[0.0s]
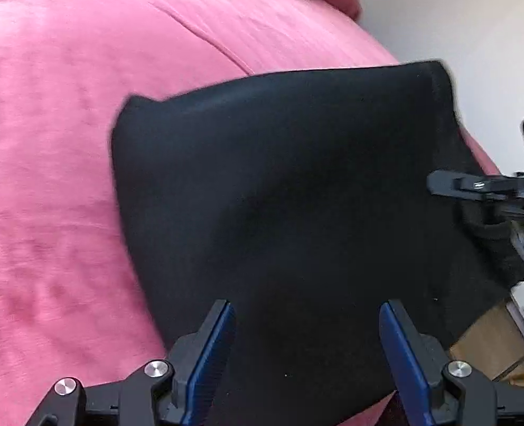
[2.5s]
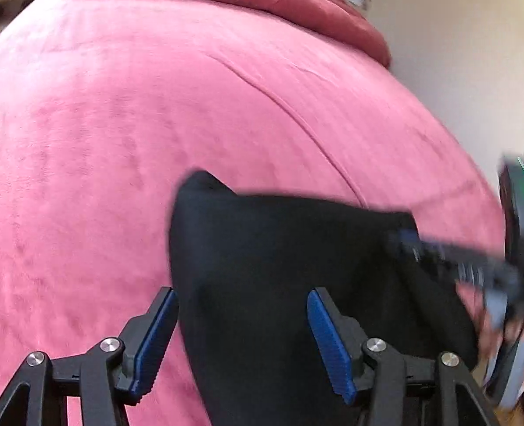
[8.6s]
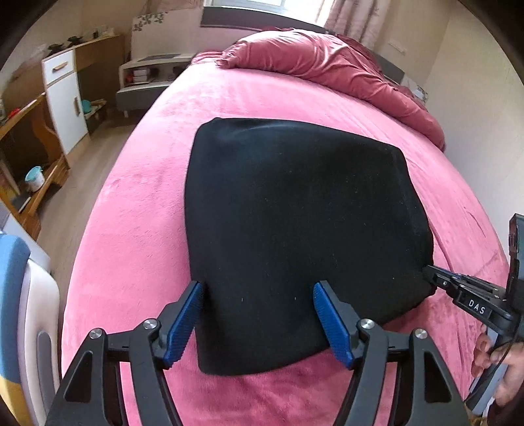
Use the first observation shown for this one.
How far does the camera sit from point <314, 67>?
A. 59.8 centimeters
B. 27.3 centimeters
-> A
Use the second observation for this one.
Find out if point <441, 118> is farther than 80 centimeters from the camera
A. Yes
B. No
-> A
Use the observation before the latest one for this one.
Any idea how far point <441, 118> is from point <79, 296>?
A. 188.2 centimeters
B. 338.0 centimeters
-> A
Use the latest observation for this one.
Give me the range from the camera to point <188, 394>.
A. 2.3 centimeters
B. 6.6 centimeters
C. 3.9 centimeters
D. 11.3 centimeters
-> D
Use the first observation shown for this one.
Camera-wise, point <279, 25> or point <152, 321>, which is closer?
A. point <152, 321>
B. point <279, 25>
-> A
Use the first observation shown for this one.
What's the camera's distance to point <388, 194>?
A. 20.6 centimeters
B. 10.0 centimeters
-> A
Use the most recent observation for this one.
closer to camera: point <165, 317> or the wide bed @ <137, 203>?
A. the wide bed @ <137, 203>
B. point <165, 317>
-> B
